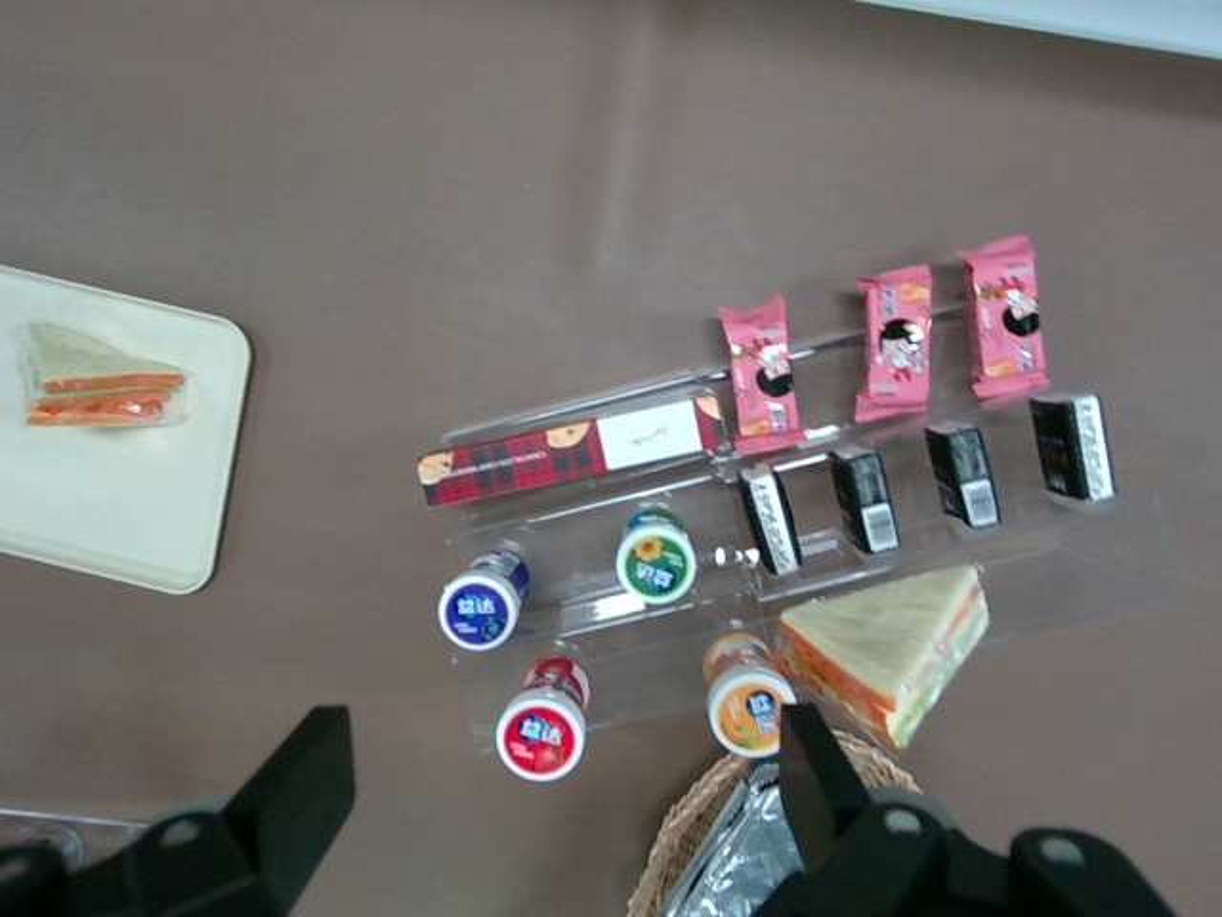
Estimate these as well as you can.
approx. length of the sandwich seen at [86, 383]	140 mm
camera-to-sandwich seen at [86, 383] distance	669 mm
